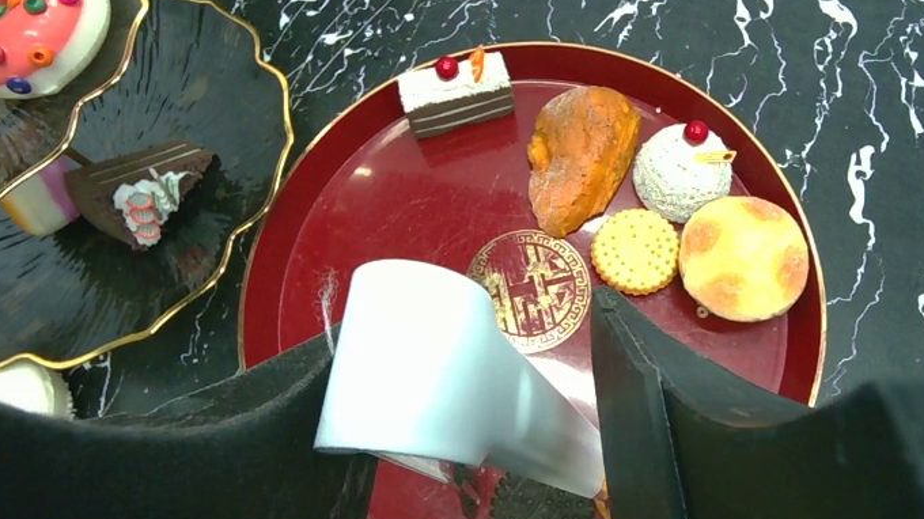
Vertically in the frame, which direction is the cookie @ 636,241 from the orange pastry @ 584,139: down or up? down
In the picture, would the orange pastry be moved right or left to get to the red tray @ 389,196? left
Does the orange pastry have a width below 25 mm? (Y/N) N
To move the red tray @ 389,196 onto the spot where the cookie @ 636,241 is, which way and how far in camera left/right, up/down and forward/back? right: 143 mm / down: 26 mm / back: 35 mm
